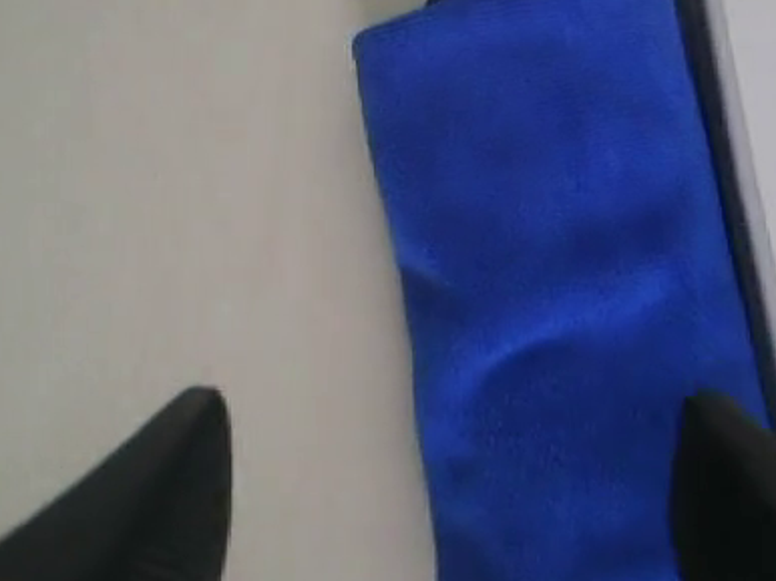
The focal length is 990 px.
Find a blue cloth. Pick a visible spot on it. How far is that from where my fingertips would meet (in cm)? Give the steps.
Where the fingertips would meet: pixel (464, 458), depth ≈ 12.0 cm
Blue cloth: pixel (545, 169), depth ≈ 23.5 cm
Forward = object depth - fingertip depth = 23.5 - 12.0 = 11.5 cm
Right of the fingertips ≈ 1.9 cm
Down from the fingertips ≈ -3.8 cm
Distance = √(forward² + right² + down²) = √(11.5² + 1.9² + (-3.8)²) = 12.3 cm
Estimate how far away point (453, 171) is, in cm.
23.8
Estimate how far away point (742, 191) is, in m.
0.24
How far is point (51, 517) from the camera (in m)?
0.09
